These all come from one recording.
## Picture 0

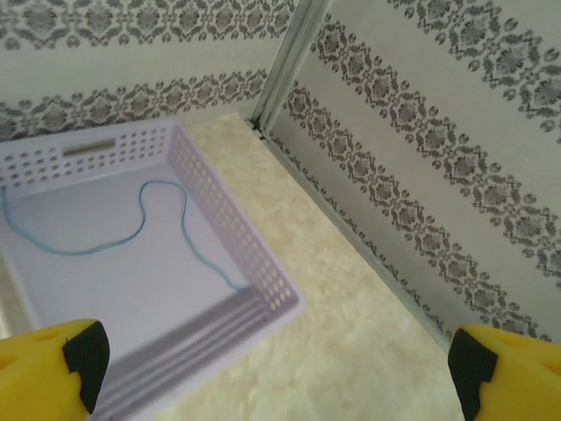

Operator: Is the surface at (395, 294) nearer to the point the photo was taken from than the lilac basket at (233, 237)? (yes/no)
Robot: No
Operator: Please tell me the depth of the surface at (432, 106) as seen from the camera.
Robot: Around 51.0 cm
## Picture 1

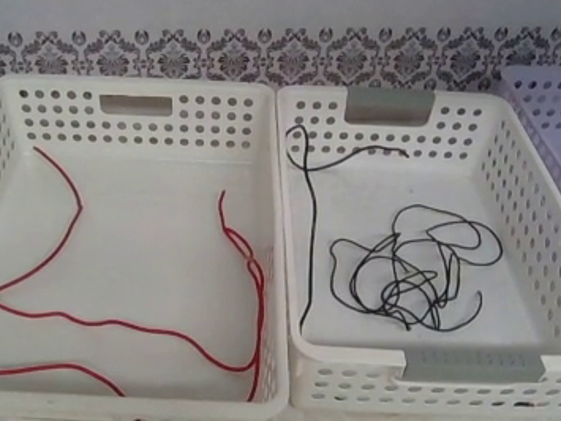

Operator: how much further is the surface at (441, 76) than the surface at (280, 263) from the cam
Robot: Around 26.8 cm
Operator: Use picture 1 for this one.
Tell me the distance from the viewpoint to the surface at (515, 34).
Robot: Around 65.6 cm
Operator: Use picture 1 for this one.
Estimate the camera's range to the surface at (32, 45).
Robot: Around 57.9 cm
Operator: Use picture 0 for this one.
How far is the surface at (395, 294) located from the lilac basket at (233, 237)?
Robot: Around 32.0 cm
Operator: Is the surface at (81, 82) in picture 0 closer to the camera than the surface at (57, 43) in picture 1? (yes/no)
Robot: Yes
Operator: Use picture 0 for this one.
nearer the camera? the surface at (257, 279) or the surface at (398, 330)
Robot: The surface at (257, 279)
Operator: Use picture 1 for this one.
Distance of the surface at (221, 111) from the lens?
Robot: Around 57.9 cm
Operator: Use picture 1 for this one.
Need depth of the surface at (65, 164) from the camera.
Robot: Around 58.6 cm
